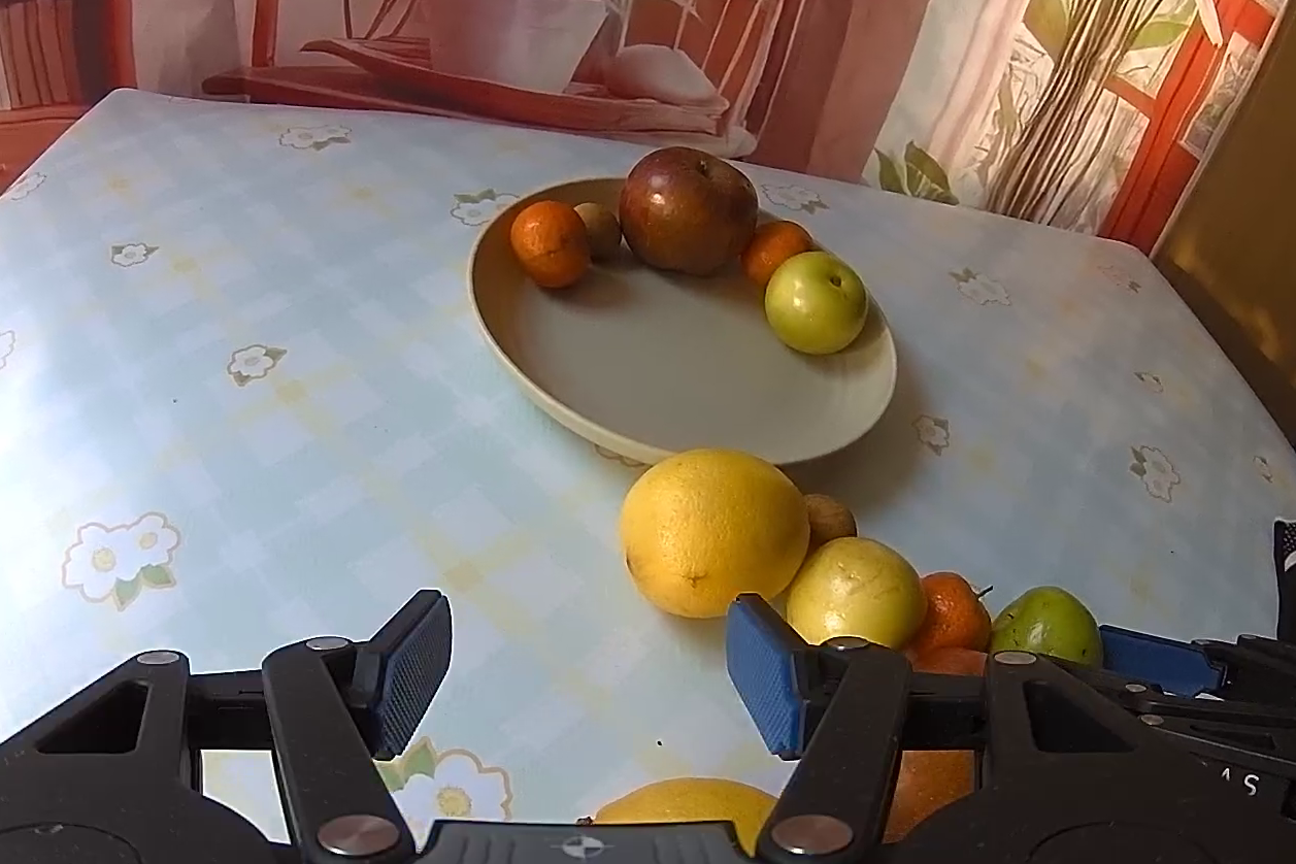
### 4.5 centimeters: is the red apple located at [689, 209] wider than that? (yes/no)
Yes

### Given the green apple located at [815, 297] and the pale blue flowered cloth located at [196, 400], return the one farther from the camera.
The green apple, by depth.

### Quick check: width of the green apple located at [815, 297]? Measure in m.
The green apple located at [815, 297]: about 0.047 meters.

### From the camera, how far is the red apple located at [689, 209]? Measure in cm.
Looks like 34.1 centimeters.

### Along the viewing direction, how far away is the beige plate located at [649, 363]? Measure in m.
Looks like 0.333 meters.

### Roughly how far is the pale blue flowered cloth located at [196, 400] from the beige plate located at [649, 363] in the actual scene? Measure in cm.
About 19.2 centimeters apart.

